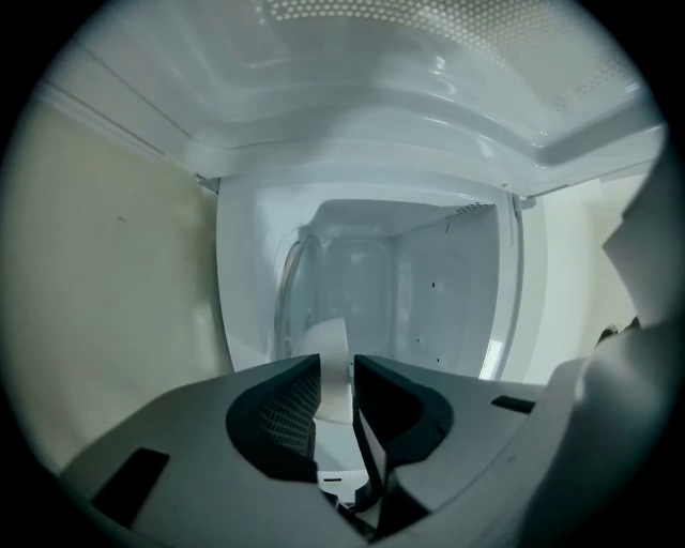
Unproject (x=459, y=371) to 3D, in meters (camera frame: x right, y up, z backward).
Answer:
(0.127, -0.106, -0.136)

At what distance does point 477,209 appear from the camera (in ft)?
0.35

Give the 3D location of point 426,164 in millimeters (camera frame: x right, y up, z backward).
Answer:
(45, 58, -70)

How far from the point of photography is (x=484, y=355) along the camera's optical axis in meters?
0.10

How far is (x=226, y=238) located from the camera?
8.6 centimetres

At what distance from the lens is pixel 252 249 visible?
90 millimetres

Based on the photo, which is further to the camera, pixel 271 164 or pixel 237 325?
pixel 237 325

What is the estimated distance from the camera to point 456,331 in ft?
0.52

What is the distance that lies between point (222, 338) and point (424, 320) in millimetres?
275

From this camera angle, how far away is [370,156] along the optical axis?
68mm

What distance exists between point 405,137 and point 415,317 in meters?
0.28

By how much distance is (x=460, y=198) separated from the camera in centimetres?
9.4

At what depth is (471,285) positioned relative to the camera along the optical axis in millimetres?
130

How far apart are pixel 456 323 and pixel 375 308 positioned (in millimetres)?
205

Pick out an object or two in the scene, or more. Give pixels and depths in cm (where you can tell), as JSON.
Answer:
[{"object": "white bowl", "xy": [332, 335]}, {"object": "open microwave", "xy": [428, 289], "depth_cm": 23.2}]

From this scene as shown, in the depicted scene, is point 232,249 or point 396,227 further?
point 396,227

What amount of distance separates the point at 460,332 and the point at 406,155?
177 millimetres
